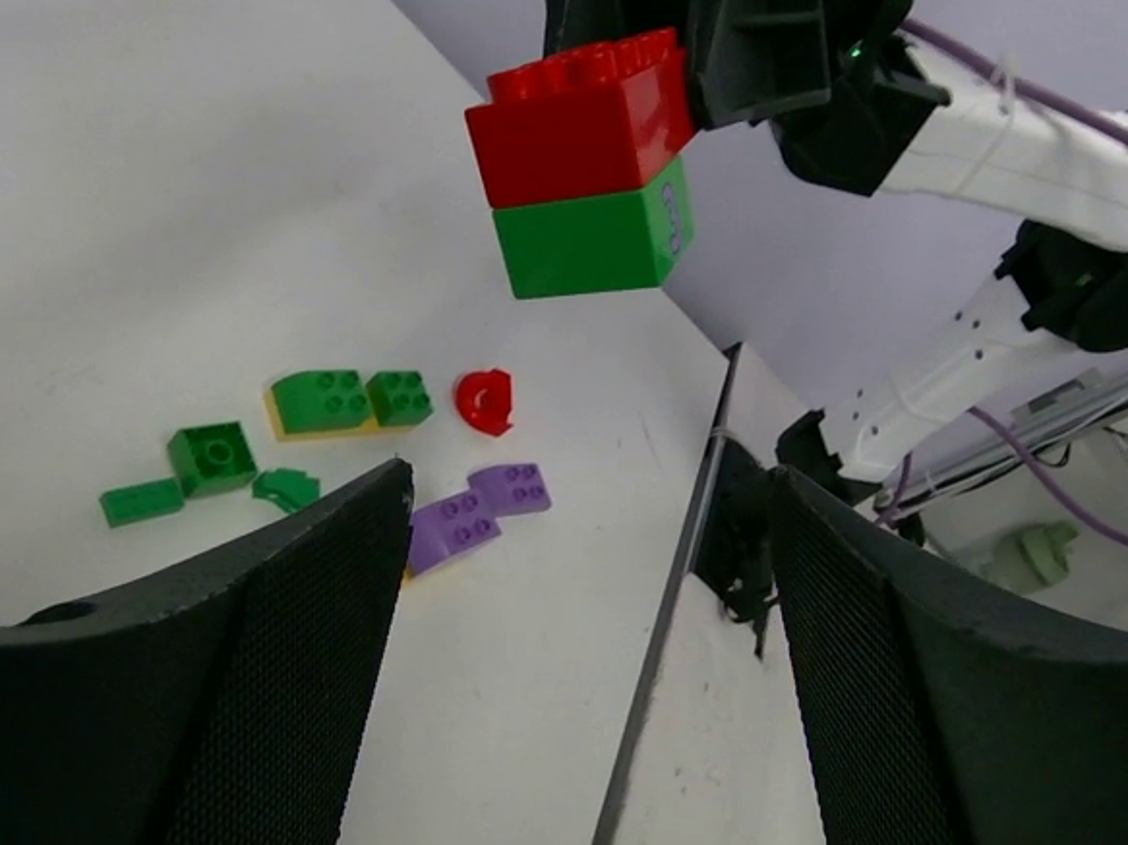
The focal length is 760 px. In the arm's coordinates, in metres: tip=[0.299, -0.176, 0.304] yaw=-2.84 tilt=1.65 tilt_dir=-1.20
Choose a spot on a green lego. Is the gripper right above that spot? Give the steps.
Green lego: at (612, 240)
Where the gripper would land: (123, 813)
Gap right in the picture: about -0.021 m (as if seen from straight overhead; perspective puts the point's pixel right of the landing spot)
Gap up in the picture: about 0.026 m
Picture right, in the arm's axes = (cos(yaw), sin(yaw)) = (cos(-2.84), sin(-2.84)) = (-0.955, -0.297)
Picture up, in the arm's axes = (-sin(yaw), cos(yaw)) = (0.297, -0.955)
Move = gap right * picture right + gap up * picture up = -0.021 * (-0.955, -0.297) + 0.026 * (0.297, -0.955) = (0.028, -0.019) m
Target = tip + move = (0.299, -0.176) + (0.028, -0.019) = (0.327, -0.195) m
Length of the move = sqrt(0.028^2 + (-0.019)^2) = 0.034 m
Lined up (within 0.02 m)? 0.034 >= 0.02, so no
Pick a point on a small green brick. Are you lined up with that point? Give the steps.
Small green brick: at (157, 497)
Where the gripper would land: (123, 813)
Gap right in the picture: about -0.047 m (as if seen from straight overhead; perspective puts the point's pixel right of the landing spot)
Gap up in the picture: about 0.127 m
Picture right, in the arm's axes = (cos(yaw), sin(yaw)) = (cos(-2.84), sin(-2.84)) = (-0.955, -0.297)
Picture up, in the arm's axes = (-sin(yaw), cos(yaw)) = (0.297, -0.955)
Move = gap right * picture right + gap up * picture up = -0.047 * (-0.955, -0.297) + 0.127 * (0.297, -0.955) = (0.083, -0.107) m
Target = tip + move = (0.299, -0.176) + (0.083, -0.107) = (0.382, -0.283) m
Length of the move = sqrt(0.083^2 + (-0.107)^2) = 0.135 m
Lined up (within 0.02 m)? 0.135 >= 0.02, so no
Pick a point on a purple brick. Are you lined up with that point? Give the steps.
Purple brick: at (513, 488)
Where the gripper would land: (123, 813)
Gap right in the picture: about 0.147 m
Gap up in the picture: about 0.233 m
Picture right, in the arm's axes = (cos(yaw), sin(yaw)) = (cos(-2.84), sin(-2.84)) = (-0.955, -0.297)
Picture up, in the arm's axes = (-sin(yaw), cos(yaw)) = (0.297, -0.955)
Move = gap right * picture right + gap up * picture up = 0.147 * (-0.955, -0.297) + 0.233 * (0.297, -0.955) = (-0.071, -0.266) m
Target = tip + move = (0.299, -0.176) + (-0.071, -0.266) = (0.228, -0.442) m
Length of the move = sqrt((-0.071)^2 + (-0.266)^2) = 0.275 m
Lined up (within 0.02 m)? 0.275 >= 0.02, so no
